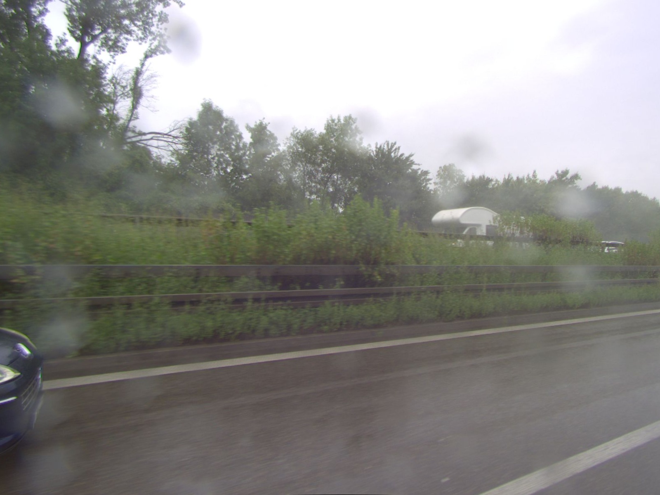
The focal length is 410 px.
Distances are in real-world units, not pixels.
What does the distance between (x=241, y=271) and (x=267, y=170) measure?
22.9 meters

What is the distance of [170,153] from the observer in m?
31.2

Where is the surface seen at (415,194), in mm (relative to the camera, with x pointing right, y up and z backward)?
(7416, 4391, -34966)

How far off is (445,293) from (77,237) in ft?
21.9

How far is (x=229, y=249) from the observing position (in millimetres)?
7205

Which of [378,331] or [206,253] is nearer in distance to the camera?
[206,253]

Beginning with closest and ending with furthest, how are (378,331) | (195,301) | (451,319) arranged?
1. (195,301)
2. (378,331)
3. (451,319)

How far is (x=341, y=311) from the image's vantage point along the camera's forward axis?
7479 mm

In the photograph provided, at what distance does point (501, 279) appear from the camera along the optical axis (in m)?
9.95

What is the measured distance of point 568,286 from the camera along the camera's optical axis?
11.1m

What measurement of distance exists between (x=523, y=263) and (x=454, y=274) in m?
2.51

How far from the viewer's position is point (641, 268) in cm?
1352

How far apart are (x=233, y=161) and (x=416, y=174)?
15374mm

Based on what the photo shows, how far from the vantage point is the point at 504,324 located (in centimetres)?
896

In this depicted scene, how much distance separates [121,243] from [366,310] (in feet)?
14.3

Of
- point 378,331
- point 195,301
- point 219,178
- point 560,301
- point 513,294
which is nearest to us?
point 195,301

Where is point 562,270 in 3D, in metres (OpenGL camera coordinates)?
(6.58, -0.62, -11.25)

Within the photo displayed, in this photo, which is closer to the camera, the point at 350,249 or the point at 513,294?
the point at 350,249

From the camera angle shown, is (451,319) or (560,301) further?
(560,301)

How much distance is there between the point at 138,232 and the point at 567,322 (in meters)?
9.04

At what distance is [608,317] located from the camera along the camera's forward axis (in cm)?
983

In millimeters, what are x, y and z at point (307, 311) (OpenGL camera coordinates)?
(-391, -1093, -7270)

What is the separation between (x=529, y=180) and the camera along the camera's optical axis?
46375 mm
